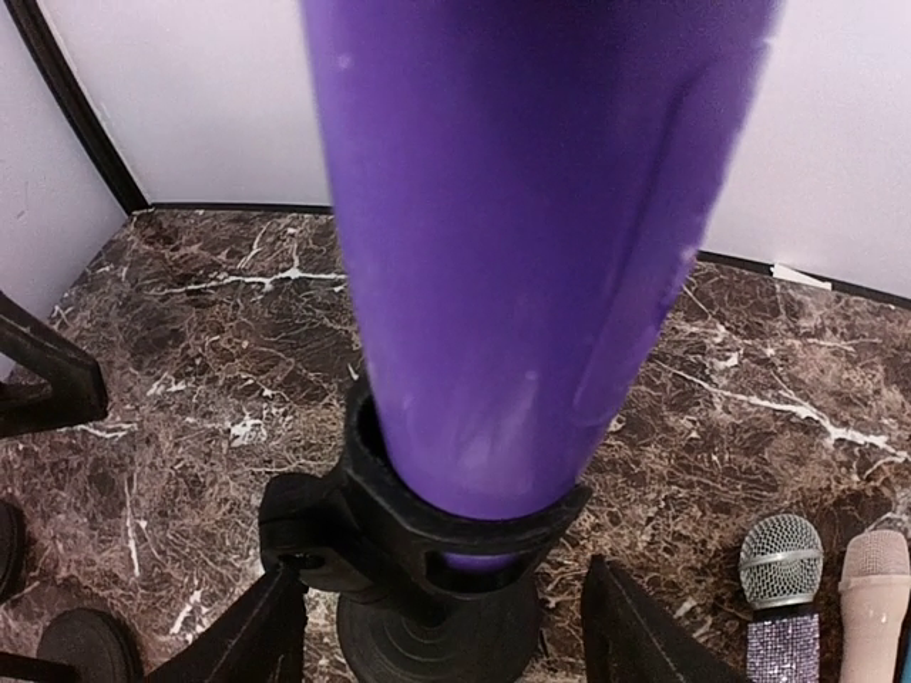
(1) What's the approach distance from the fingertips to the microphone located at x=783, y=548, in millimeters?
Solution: About 67 mm, forward only.
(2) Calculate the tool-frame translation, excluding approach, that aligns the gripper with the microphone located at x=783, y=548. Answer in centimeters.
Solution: Move the gripper 17.4 cm right and 9.1 cm down.
